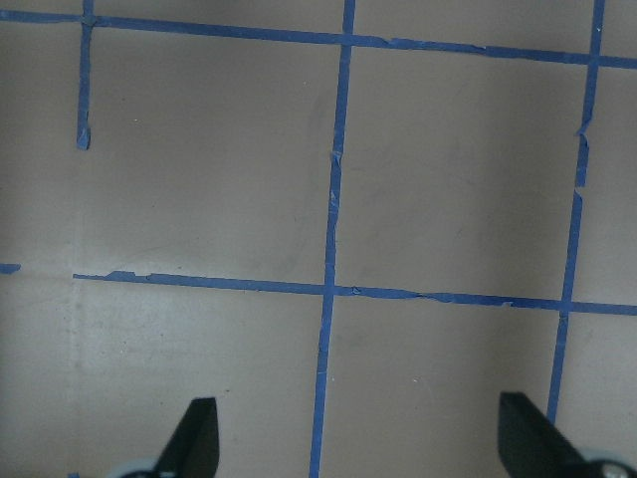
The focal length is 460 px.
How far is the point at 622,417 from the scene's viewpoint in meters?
0.470

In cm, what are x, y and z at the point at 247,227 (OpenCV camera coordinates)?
(-7.5, -0.8, 44.5)

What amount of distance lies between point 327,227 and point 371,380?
0.526ft

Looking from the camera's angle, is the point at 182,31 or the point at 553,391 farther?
the point at 553,391

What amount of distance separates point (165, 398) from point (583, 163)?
1.547 ft

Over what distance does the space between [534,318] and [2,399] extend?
0.538 metres

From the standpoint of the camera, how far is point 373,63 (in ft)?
1.416

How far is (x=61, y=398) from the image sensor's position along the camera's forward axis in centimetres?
45.8

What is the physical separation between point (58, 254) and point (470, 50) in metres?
0.439

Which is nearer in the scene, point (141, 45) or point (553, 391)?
point (141, 45)

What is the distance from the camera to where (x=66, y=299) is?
44.8 cm

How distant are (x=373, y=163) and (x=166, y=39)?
0.225 metres

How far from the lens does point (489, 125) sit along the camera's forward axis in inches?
17.29

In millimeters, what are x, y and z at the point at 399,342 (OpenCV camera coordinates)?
(75, 106, 458)

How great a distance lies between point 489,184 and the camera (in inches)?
17.51

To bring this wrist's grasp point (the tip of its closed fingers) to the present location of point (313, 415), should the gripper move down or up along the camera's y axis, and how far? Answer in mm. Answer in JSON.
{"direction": "down", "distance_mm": 121}

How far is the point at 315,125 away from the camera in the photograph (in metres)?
0.436

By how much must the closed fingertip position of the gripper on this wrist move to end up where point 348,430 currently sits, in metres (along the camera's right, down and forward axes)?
(0.014, 0.137, 0.307)

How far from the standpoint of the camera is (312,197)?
0.443 meters

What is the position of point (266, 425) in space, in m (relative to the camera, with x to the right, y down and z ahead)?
(-0.059, 0.192, 0.464)

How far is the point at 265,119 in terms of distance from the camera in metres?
0.435

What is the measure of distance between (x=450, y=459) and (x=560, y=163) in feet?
1.038

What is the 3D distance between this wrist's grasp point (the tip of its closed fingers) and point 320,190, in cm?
30.2

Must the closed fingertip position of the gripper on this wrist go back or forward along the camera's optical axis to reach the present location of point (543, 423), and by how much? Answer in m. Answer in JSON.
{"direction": "back", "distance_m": 0.035}
